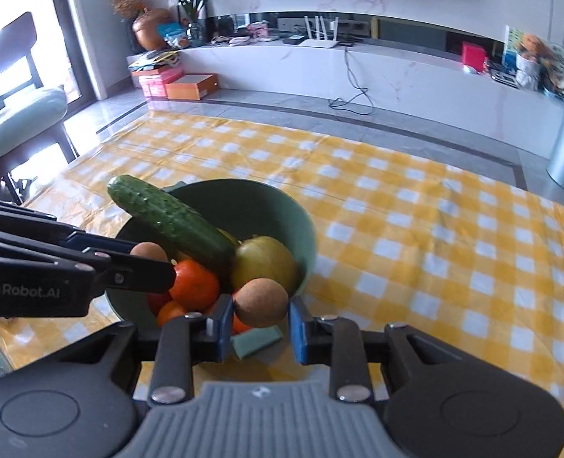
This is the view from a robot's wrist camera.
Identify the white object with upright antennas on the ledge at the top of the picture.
A Wi-Fi router
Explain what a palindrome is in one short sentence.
A palindrome is a word or phrase that reads the same forwards and backwards.
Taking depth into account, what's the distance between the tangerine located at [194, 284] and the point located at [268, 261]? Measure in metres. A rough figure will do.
approximately 0.07 metres
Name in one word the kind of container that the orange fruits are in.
Bowl
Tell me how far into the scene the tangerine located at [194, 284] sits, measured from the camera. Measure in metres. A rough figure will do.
approximately 0.26 metres
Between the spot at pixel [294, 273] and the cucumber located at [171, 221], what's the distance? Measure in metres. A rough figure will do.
approximately 0.12 metres
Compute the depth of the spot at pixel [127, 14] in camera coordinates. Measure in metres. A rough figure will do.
approximately 1.86 metres
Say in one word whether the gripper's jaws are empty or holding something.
Holding
